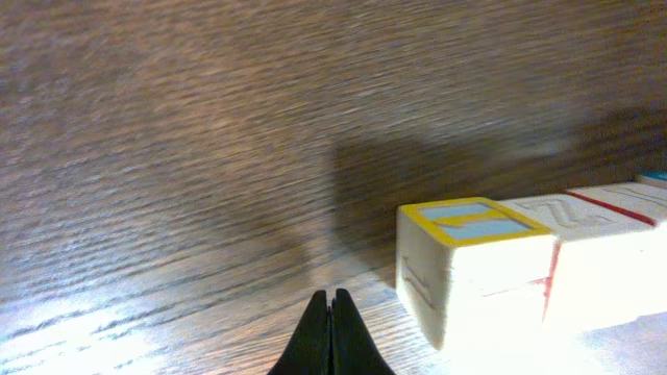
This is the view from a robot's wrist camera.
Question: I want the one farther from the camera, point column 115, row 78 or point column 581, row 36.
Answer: point column 581, row 36

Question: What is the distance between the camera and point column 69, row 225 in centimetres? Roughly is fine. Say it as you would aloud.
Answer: nine centimetres

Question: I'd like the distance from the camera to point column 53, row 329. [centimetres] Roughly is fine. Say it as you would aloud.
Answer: nine centimetres

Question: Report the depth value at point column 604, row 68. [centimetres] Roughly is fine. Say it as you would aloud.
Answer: eleven centimetres

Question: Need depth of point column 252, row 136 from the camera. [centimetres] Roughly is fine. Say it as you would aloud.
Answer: nine centimetres

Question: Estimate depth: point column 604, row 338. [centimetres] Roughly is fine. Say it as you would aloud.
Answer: fourteen centimetres

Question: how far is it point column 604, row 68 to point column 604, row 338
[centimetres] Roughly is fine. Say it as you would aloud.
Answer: eleven centimetres

